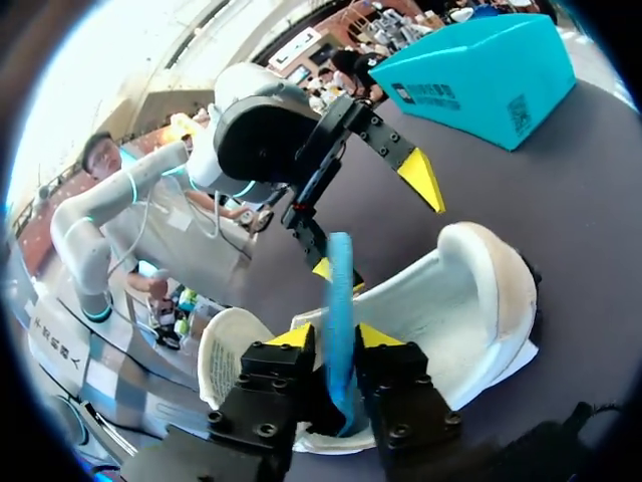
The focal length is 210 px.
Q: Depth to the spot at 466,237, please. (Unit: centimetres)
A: 7.1 centimetres
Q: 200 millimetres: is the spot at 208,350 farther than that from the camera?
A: no
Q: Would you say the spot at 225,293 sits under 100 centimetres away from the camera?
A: yes
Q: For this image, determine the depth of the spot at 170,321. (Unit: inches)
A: 62.5 inches
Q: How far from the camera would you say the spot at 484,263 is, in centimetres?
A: 6.2 centimetres
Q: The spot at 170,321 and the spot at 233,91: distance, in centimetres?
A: 231.7 centimetres
